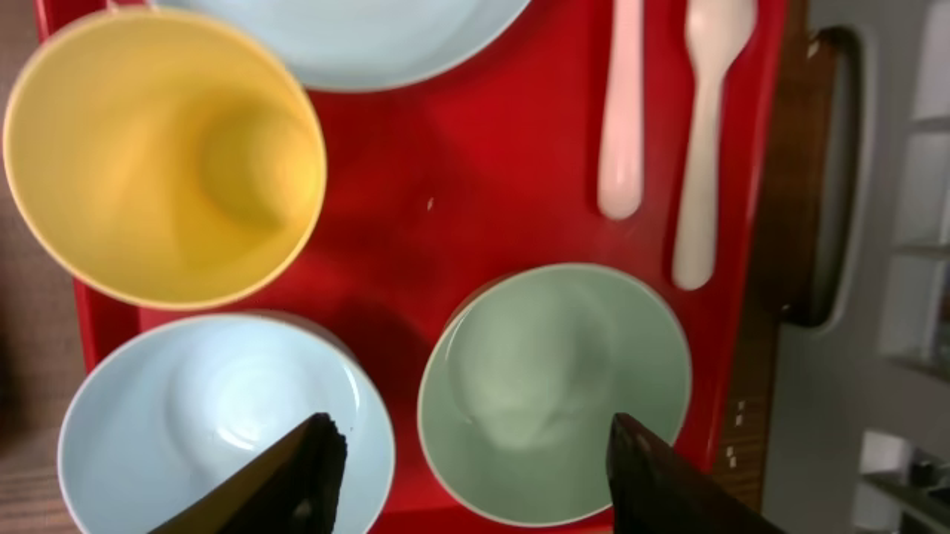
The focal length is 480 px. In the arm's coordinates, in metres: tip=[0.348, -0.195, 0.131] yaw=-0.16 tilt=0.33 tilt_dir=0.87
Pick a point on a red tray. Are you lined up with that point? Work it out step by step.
Red tray: pixel (460, 206)
Going straight down, the gripper lands at: (423, 290)
Error right in the image: about 0.018 m
Error up in the image: about 0.039 m
Image right, in the arm's axes = (cos(yaw), sin(yaw)) = (cos(-0.16), sin(-0.16)) = (0.987, -0.159)
Image up, in the arm's axes = (-sin(yaw), cos(yaw)) = (0.159, 0.987)
Move = error right * image right + error up * image up = 0.018 * (0.987, -0.159) + 0.039 * (0.159, 0.987) = (0.024, 0.036) m
Goal = tip + move = (0.348, -0.195) + (0.024, 0.036) = (0.372, -0.159) m
Length of the move = sqrt(0.024^2 + 0.036^2) = 0.043 m
Lined up (within 0.02 m)? 0.043 >= 0.02, so no
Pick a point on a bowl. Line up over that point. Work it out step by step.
Bowl: pixel (561, 350)
Going straight down, the gripper lands at: (423, 290)
Error right in the image: about 0.069 m
Error up in the image: about -0.032 m
Image right, in the arm's axes = (cos(yaw), sin(yaw)) = (cos(-0.16), sin(-0.16)) = (0.987, -0.159)
Image up, in the arm's axes = (-sin(yaw), cos(yaw)) = (0.159, 0.987)
Move = error right * image right + error up * image up = 0.069 * (0.987, -0.159) + (-0.032) * (0.159, 0.987) = (0.063, -0.043) m
Goal = tip + move = (0.348, -0.195) + (0.063, -0.043) = (0.411, -0.238) m
Length of the move = sqrt(0.063^2 + (-0.043)^2) = 0.076 m
Lined up to begin with (within 0.02 m)? 0.076 >= 0.02, so no
